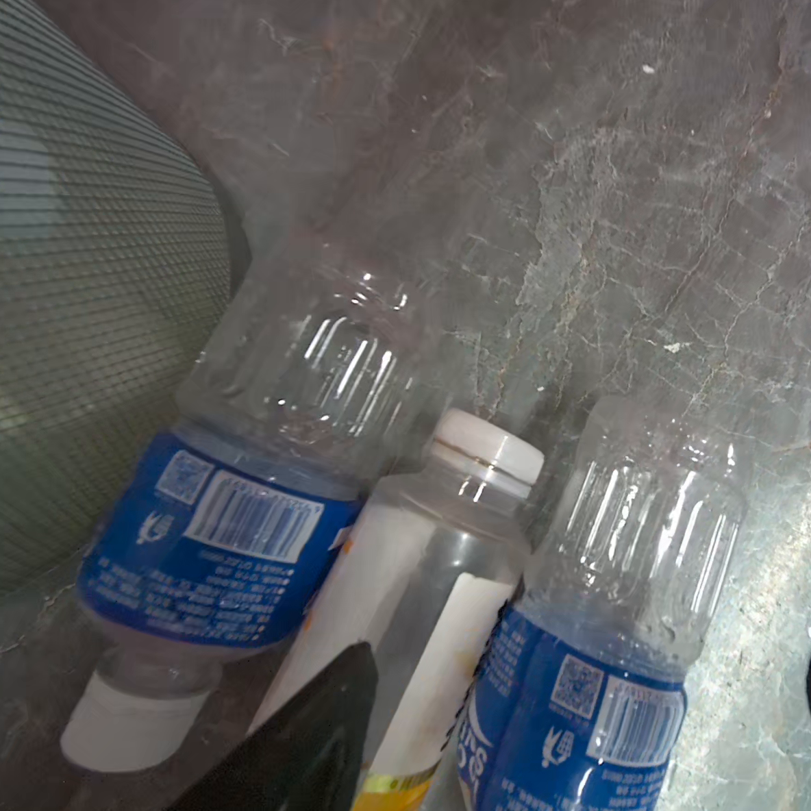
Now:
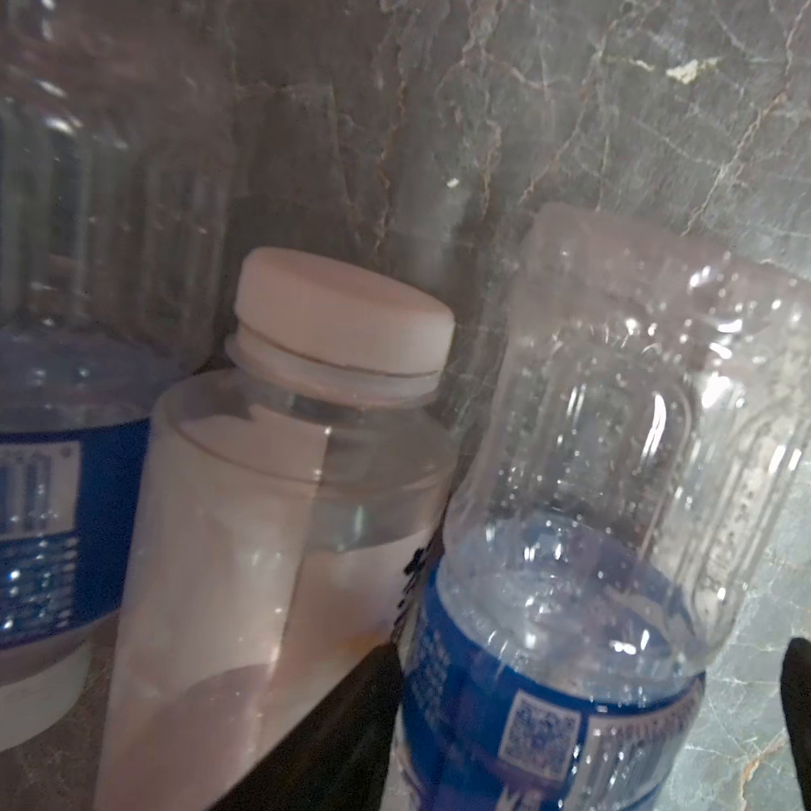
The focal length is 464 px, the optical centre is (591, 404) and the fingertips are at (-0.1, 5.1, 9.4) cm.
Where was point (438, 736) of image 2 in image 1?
[507, 701]
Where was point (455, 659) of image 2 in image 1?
[527, 641]
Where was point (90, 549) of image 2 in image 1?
[295, 581]
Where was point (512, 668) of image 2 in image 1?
[563, 641]
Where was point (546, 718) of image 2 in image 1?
[583, 670]
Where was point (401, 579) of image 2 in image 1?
[494, 617]
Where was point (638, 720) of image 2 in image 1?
[639, 687]
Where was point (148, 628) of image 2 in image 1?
[333, 632]
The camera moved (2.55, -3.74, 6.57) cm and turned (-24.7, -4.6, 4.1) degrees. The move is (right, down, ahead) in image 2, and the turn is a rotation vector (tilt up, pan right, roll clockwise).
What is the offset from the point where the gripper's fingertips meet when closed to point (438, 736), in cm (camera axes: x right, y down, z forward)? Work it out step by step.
Same point in image 1: (507, 701)
Lens distortion: small
Without the rotation = (507, 701) rotated by (24.7, 4.6, -4.1) degrees = (567, 470)
Shift in y = 470 - 736 = -266 px
Pixels from centre = 470 - 404 = 66 px
Depth = (focal length × move down - pixels from centre × move ahead) / shift = (464 × (-3.74) - 66 × 6.57) / (-266) = (-1735.36 - 433.62) / (-266) = -2168.98 / (-266) = 8.2 cm
Right of the camera ≈ -2.7 cm
Down from the camera ≈ 5.5 cm
Offset = (right, down, depth) - fingertips = (-2.7, 5.5, 8.2) - (-0.1, 5.1, 9.4) = (-2.6, 0.4, -1.2) cm
If I closed now, would that point be between the fingertips? maybe
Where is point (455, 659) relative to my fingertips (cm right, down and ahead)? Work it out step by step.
Same point in image 1: (527, 641)
Lens distortion: small
Without the rotation = (527, 641) rotated by (24.7, 4.6, -4.1) degrees = (578, 425)
Shift in y = 425 - 659 = -234 px
Pixels from centre = 425 - 404 = 21 px
Depth = (focal length × move down - pixels from centre × move ahead) / shift = (464 × (-3.74) - 21 × 6.57) / (-234) = (-1735.36 - 137.97) / (-234) = -1873.33 / (-234) = 8.0 cm
Right of the camera ≈ -2.4 cm
Down from the camera ≈ 4.2 cm
Offset = (right, down, depth) - fingertips = (-2.4, 4.2, 8.0) - (-0.1, 5.1, 9.4) = (-2.3, -0.9, -1.4) cm
If I closed now, would that point be between the fingertips? maybe
